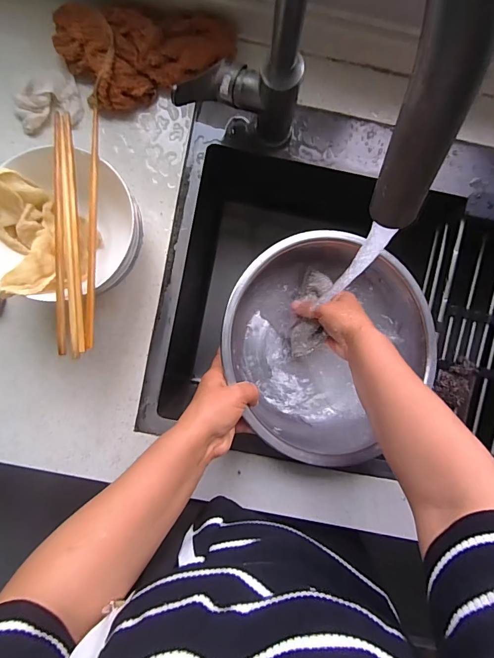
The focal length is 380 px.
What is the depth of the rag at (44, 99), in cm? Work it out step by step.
Edges: (14, 110), (80, 95)
Real size ~ 8.3 cm
Apparent size = sqrt((80 - 14)**2 + (110 - 95)**2) = 68 px
Distance from the camera = focal length * real size / apparent size = 380 * 8.3 / 68 = 46.4 cm
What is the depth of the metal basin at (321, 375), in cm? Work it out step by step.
Edges: (327, 229), (327, 467)
Real size ~ 31.2 cm
Apparent size = 467 - 229 = 238 px
Distance from the camera = focal length * real size / apparent size = 380 * 31.2 / 238 = 49.8 cm
